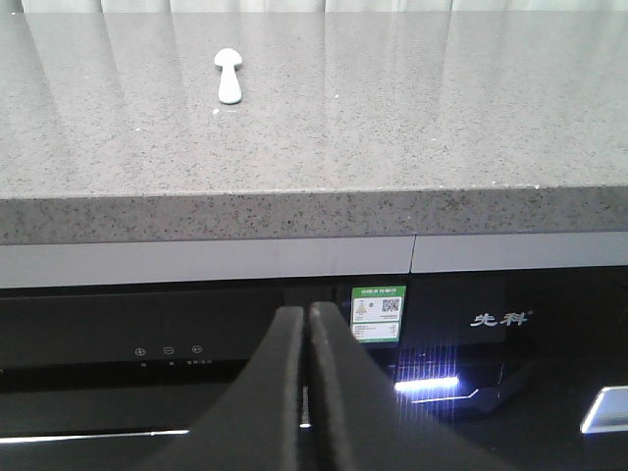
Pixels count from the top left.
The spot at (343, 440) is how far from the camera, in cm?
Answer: 6.7 cm.
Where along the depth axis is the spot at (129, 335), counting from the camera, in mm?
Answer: 411 mm.
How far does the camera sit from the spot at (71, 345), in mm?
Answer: 414 mm.
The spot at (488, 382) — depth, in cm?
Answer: 47.4 cm.
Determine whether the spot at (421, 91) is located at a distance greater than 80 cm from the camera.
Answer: Nope.
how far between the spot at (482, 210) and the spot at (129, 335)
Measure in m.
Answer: 0.299 m.
